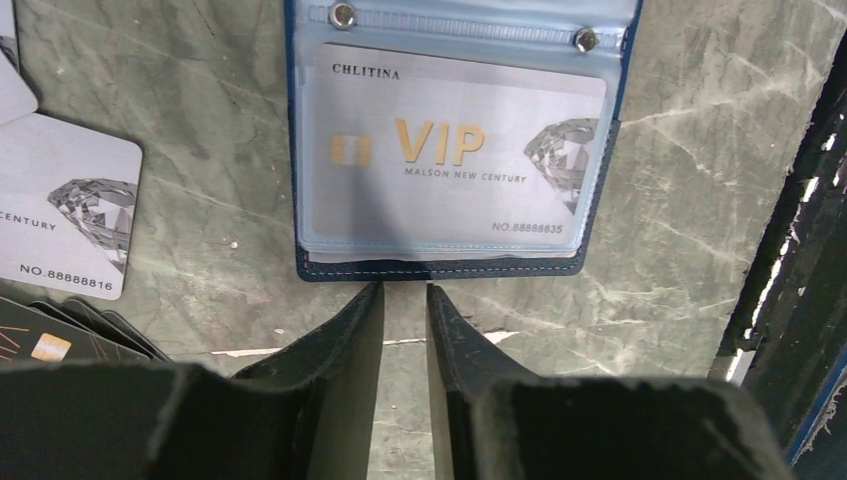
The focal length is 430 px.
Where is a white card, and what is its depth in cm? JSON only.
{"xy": [69, 167], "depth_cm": 12.1}
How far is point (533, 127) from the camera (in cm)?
13.0
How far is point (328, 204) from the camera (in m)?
0.129
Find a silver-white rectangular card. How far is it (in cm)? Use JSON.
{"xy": [450, 145], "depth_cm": 12.8}
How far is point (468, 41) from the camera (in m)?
0.120
